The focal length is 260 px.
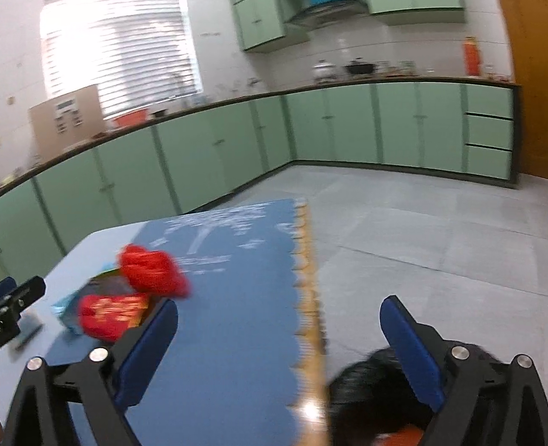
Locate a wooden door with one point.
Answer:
(542, 75)

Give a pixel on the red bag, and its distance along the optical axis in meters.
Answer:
[150, 275], 0.261 meters

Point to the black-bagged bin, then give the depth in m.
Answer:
[368, 394], 0.369 m

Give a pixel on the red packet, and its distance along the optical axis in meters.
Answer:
(112, 313), 0.223 meters

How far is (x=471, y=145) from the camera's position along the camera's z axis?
1.459 meters

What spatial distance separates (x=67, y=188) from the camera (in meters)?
1.192

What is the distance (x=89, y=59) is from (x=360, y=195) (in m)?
2.417

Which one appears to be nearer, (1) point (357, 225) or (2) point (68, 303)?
(2) point (68, 303)

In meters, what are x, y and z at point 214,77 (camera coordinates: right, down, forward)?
(-0.620, -1.504, 2.375)

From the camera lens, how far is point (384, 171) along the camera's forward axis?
6.693 feet

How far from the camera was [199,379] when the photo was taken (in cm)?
19.0

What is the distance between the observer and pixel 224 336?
23.2 centimetres

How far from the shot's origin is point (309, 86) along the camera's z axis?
2172mm

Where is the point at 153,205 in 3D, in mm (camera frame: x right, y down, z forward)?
(-830, -119, 1669)

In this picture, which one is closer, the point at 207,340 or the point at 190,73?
the point at 207,340

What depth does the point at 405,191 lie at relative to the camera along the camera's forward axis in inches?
64.90

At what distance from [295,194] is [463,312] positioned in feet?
4.727

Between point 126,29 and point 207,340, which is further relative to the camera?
point 126,29

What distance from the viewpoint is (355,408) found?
0.363 meters

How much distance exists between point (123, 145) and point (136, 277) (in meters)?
1.510

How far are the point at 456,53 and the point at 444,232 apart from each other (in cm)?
175.3
